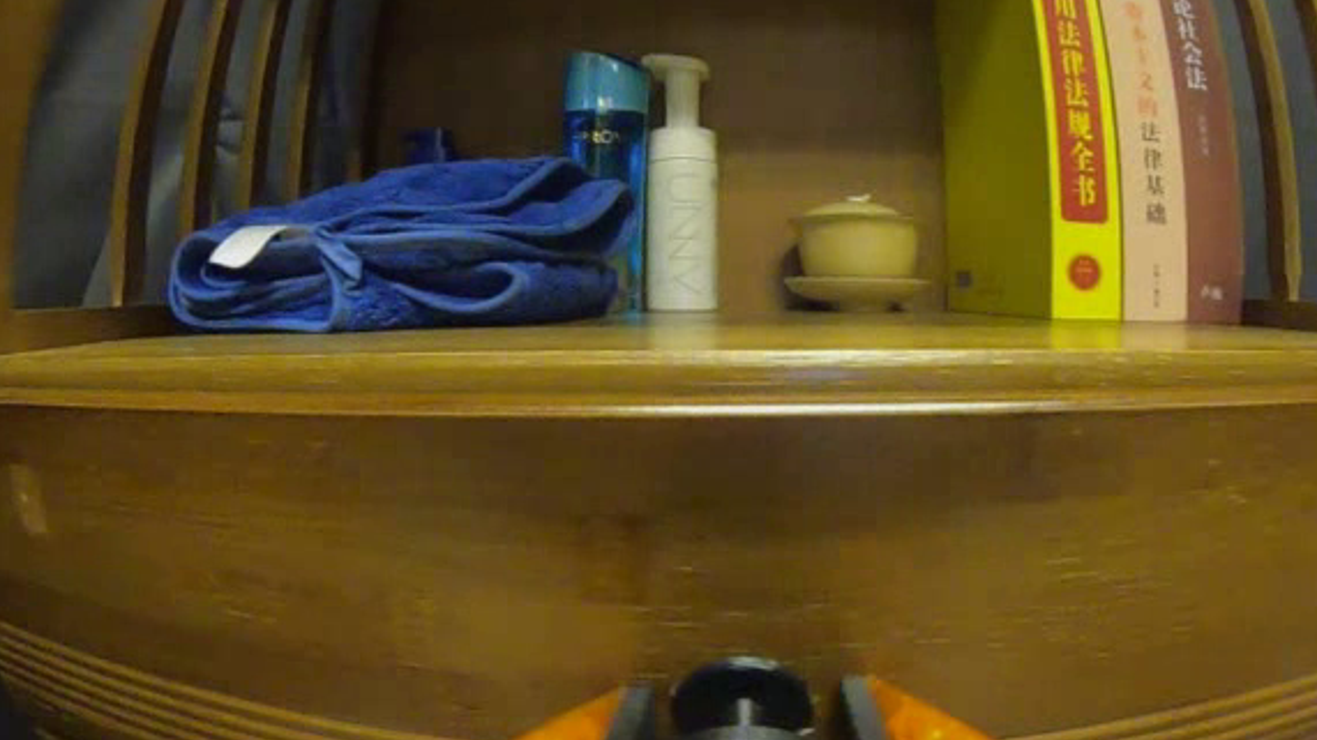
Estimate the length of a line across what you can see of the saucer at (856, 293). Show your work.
Actual size ≈ 8.3 cm
Edge pixels: (791, 291), (921, 294)
Size in pixels = √((921 - 791)² + (294 - 291)²) = 130 px
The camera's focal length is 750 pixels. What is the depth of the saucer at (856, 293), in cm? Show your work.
Distance from the camera = focal length · actual size / size in pixels = 750 · 8.3 / 130 = 47.9 cm
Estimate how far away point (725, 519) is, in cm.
15.2
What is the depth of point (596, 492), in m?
0.151
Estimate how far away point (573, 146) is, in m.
0.457
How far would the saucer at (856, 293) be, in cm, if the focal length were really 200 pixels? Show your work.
Distance from the camera = focal length · actual size / size in pixels = 200 · 8.3 / 130 = 12.8 cm
